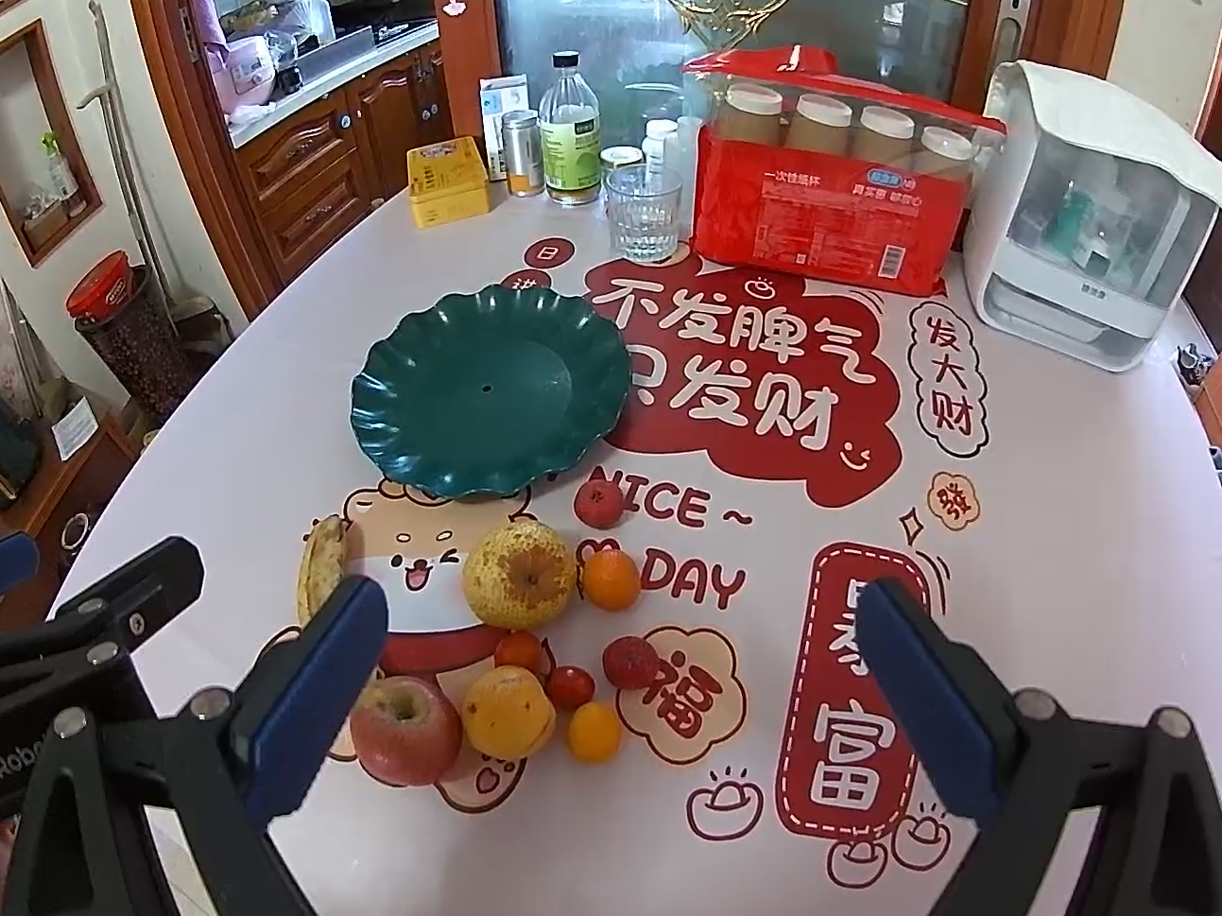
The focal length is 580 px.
From the camera's point of view, is the apple near column 404, row 729 or the plate near column 492, row 396 farther away? Answer in JSON. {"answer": "plate"}
Determine the physical width of the plate near column 492, row 396. Give it in inches. Answer in JSON. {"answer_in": 9.6}
If you measured straight from the apple near column 404, row 729 to the plate near column 492, row 396 with a ruler, what would you get (inches)? Answer in JSON. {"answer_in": 11.4}
